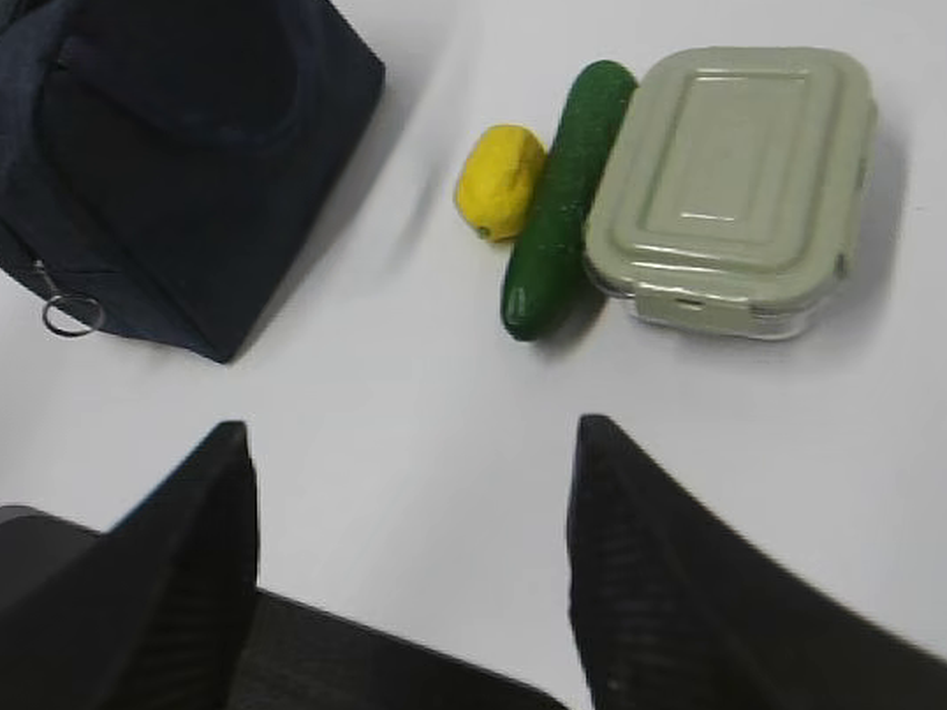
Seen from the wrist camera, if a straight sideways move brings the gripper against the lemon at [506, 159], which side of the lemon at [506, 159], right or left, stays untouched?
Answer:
right
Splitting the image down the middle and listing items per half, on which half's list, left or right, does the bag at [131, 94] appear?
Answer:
left
